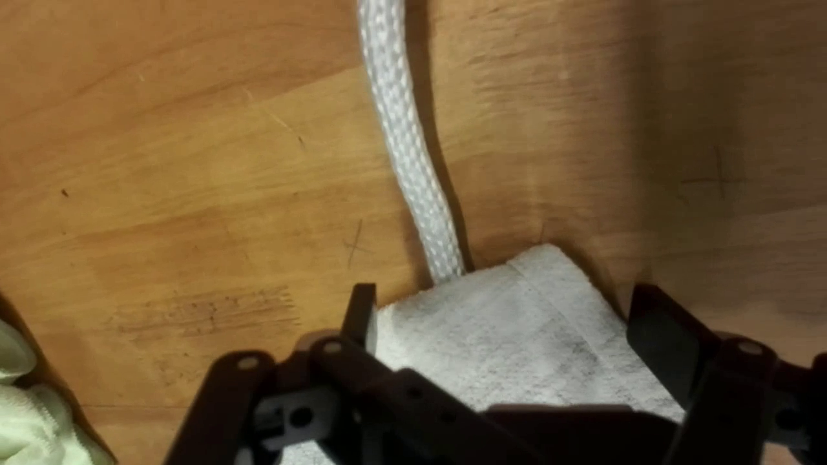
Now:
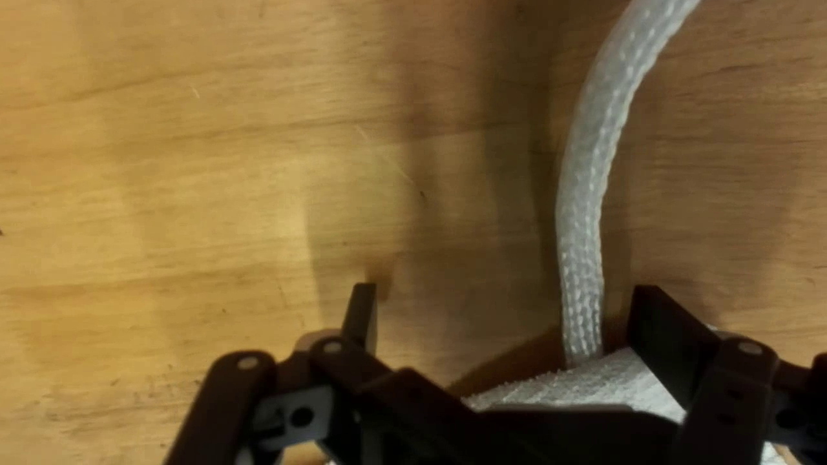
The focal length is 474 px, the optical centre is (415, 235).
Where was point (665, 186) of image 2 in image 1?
[498, 108]
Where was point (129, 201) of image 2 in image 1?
[124, 165]
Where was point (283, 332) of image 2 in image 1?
[235, 263]
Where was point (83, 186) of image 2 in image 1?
[98, 157]
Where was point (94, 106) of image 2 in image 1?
[90, 97]
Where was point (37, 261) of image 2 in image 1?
[88, 214]
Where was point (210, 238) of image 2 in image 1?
[175, 190]
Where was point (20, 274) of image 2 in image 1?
[83, 223]
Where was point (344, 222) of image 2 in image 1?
[253, 169]
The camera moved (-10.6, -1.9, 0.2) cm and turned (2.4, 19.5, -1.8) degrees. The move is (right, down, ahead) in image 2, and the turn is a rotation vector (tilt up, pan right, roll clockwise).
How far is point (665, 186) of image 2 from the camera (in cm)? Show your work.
Same point in image 1: (498, 108)
Lens distortion: small
Corrected for the turn = (498, 108) rotated by (-2.4, -19.5, 1.8) degrees = (339, 130)
Shift in x = 339 − 665 = -326 px
Pixels from centre = 339 − 415 = -76 px
Depth = (focal length × move right − pixels from centre × move ahead) ÷ shift = (474 × (-10.6) − (-76) × 0.2) ÷ (-326) = (-5024.4 − (-15.2)) ÷ (-326) = -5009.2 ÷ (-326) = 15.4 cm
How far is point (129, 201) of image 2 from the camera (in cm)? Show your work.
Same point in image 1: (124, 165)
Lens distortion: small
Corrected for the turn = (124, 165) rotated by (-2.4, -19.5, 1.8) degrees = (-164, 149)
Shift in x = -164 − 129 = -293 px
Pixels from centre = -164 − 415 = -579 px
Depth = (focal length × move right − pixels from centre × move ahead) ÷ shift = (474 × (-10.6) − (-579) × 0.2) ÷ (-293) = (-5024.4 − (-115.8)) ÷ (-293) = -4908.6 ÷ (-293) = 16.8 cm
